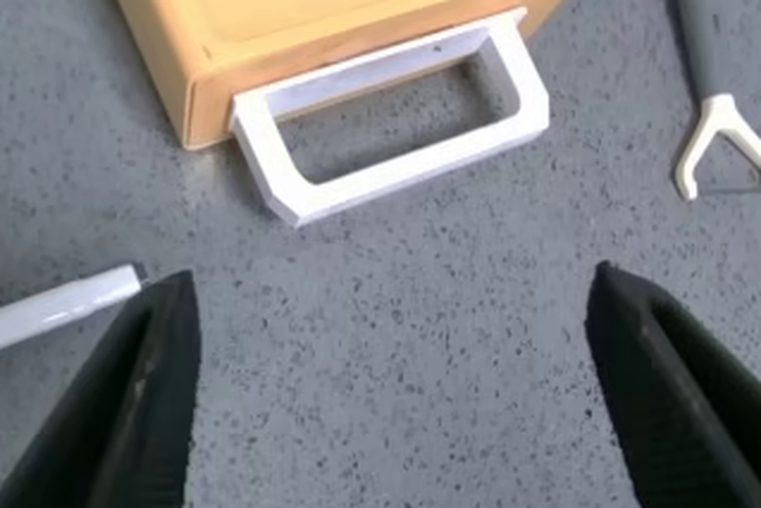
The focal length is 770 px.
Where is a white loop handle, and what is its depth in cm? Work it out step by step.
Pixel: (301, 199)
Edge pixels: (373, 54), (413, 184)
Size in pixels = sqrt((413 - 373)^2 + (184 - 54)^2) = 136 px
True size: about 6.0 cm
Distance = focal length * true size / size in pixels = 770 * 6.0 / 136 = 34.0 cm
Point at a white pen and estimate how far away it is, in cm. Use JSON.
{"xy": [36, 316], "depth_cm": 32.5}
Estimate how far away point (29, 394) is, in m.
0.331
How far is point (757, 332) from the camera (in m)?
0.420
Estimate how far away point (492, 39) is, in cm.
36.7
